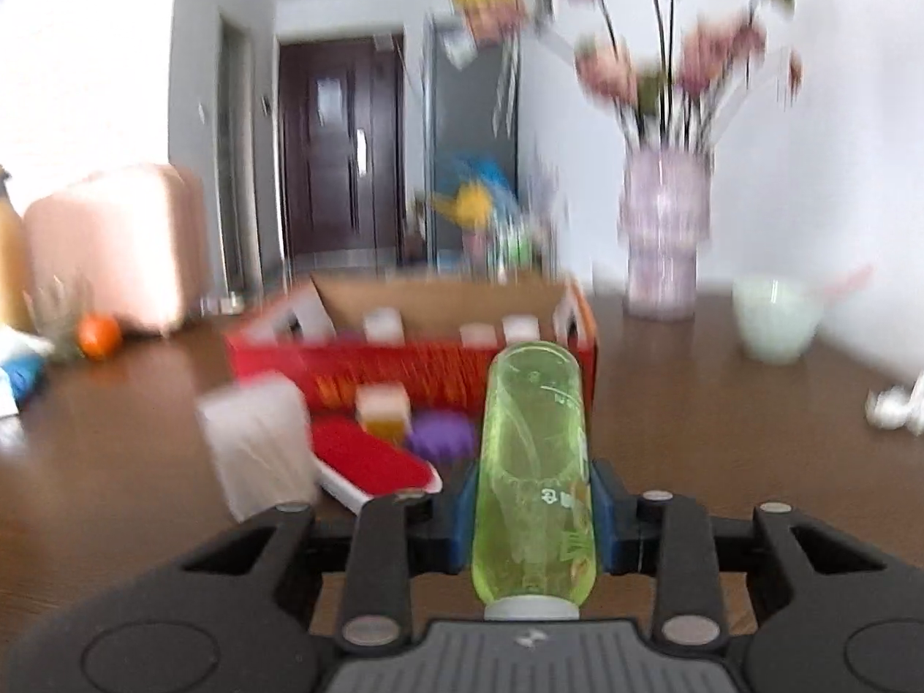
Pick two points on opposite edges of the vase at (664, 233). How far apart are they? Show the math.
Physical size ≈ 12.0 cm
Opposite edges: (620, 231), (706, 236)
Size in the image = √((706 − 620)² + (236 − 231)²) = 86 px
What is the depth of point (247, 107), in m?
3.498
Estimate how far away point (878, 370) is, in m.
0.550
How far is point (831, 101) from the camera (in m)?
0.602
